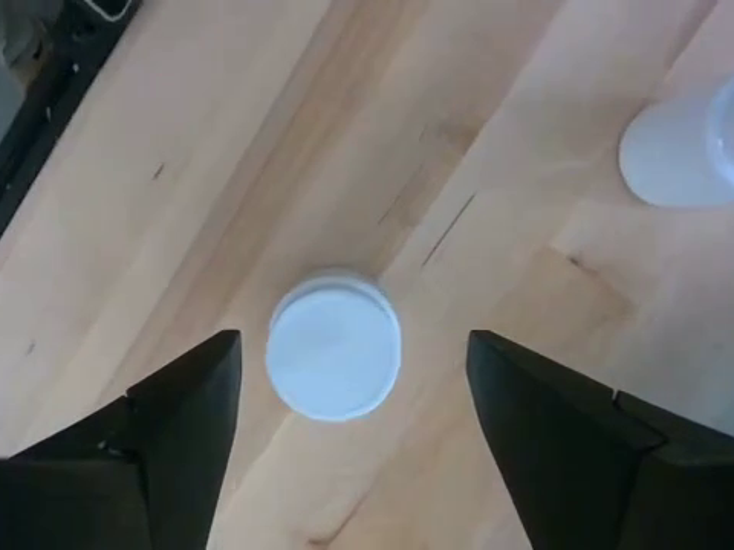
nearer the camera? the point at (286, 339) or the point at (477, 251) point at (286, 339)
What's the camera's distance to the point at (597, 318), in mm? 202
What distance separates the point at (528, 179) from the camera, in mm? 197
What's the camera depth reading for the point at (584, 116), in mm? 196
distance the point at (597, 318) and the point at (584, 116)
(Unit: mm) 77
Find the distance between the point at (528, 179) and the point at (477, 251). (Unit: mm) 33
Work out how far the point at (298, 203) is from the point at (286, 339). (Unit: mm) 80
